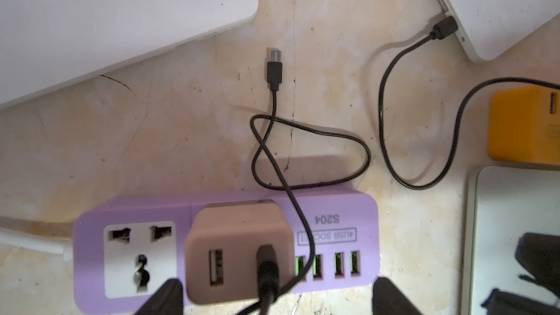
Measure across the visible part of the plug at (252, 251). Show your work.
Physical size ≈ 3.8 cm
Edge pixels: (184, 256), (293, 248)
Size in pixels = √((293 − 184)² + (256 − 248)²) = 109 px
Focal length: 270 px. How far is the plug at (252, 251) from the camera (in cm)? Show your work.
Depth = focal length × physical size / size in pixels = 270 × 3.8 / 109 = 9.4 cm
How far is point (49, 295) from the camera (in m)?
0.153
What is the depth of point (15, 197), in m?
0.150
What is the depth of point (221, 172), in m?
0.167
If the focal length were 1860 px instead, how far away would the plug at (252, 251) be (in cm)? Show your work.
Depth = focal length × physical size / size in pixels = 1860 × 3.8 / 109 = 64.8 cm
